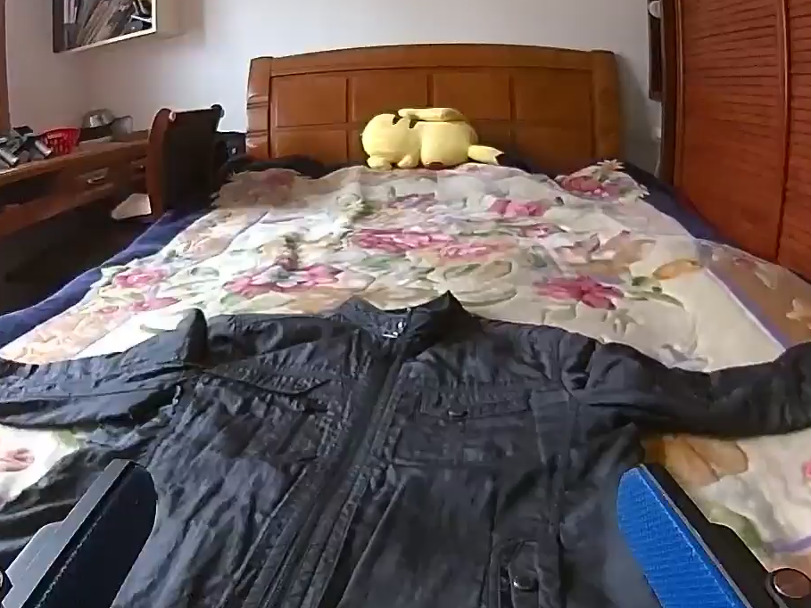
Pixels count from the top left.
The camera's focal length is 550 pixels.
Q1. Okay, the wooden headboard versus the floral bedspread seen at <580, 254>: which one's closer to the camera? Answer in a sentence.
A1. The closer one is the floral bedspread.

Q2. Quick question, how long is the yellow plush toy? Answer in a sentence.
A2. I make the yellow plush toy about 0.38 meters.

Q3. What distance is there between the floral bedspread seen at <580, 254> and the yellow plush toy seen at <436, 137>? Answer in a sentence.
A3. I'd say 0.87 meters.

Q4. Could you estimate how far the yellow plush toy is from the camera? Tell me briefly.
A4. Looks like 1.73 meters.

